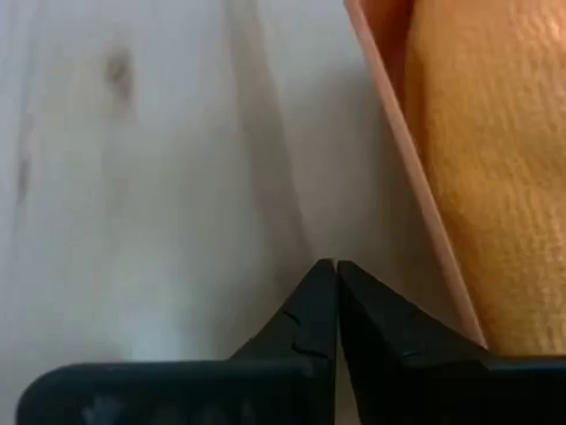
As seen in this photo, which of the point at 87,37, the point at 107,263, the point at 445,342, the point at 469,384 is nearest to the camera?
the point at 469,384

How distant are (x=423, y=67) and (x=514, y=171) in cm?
3.3

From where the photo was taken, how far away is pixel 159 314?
107 millimetres

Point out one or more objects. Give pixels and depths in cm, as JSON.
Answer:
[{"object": "bright orange microfiber towel", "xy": [521, 165], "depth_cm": 7.8}]

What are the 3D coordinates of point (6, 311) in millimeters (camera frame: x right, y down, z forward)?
(-72, 26, 104)

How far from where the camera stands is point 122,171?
0.118 m

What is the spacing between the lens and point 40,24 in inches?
5.11

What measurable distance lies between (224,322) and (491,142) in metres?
0.081

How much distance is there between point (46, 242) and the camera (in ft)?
0.361

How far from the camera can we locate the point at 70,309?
0.106 m

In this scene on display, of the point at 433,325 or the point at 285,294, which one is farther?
the point at 285,294

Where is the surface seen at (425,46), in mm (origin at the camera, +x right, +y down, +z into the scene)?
(35, -40, 91)

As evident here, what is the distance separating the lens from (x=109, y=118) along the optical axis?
0.122m

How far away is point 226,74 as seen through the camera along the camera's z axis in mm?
131

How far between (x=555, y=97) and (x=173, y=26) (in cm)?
11.8

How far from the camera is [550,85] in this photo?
0.074 m

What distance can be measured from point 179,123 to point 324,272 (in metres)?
0.067
